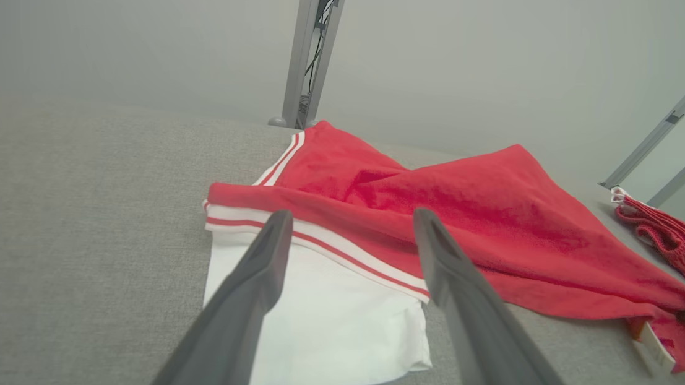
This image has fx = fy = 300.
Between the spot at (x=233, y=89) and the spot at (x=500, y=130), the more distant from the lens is the spot at (x=500, y=130).
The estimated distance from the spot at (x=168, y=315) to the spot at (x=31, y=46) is 623mm.
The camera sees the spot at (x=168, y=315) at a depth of 160mm.
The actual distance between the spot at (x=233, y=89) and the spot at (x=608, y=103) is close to 924mm.
